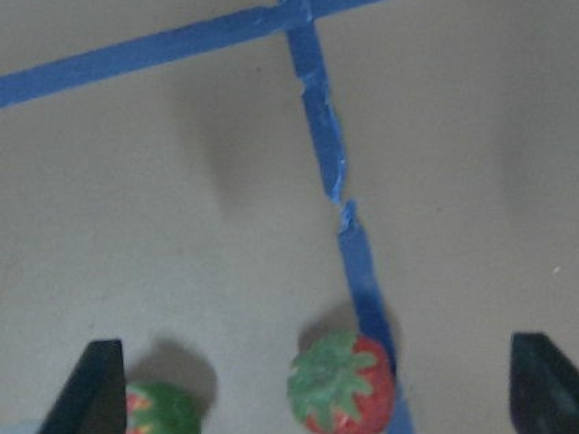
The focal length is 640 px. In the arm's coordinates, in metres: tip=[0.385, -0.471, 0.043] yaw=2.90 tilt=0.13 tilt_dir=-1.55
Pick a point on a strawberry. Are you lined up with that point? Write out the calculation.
Strawberry: at (340, 385)
Where the gripper would land: (308, 302)
Offset right in the picture: about 0.007 m
Offset up in the picture: about -0.018 m
Picture right, in the arm's axes = (cos(yaw), sin(yaw)) = (cos(2.90), sin(2.90)) = (-0.971, 0.239)
Picture up, in the arm's axes = (-sin(yaw), cos(yaw)) = (-0.239, -0.971)
Move = offset right * picture right + offset up * picture up = 0.007 * (-0.971, 0.239) + (-0.018) * (-0.239, -0.971) = (-0.002, 0.019) m
Target = tip + move = (0.385, -0.471) + (-0.002, 0.019) = (0.383, -0.452) m
Length of the move = sqrt((-0.002)^2 + 0.019^2) = 0.019 m
Lined up (within 0.02 m)? 0.019 < 0.02, so yes
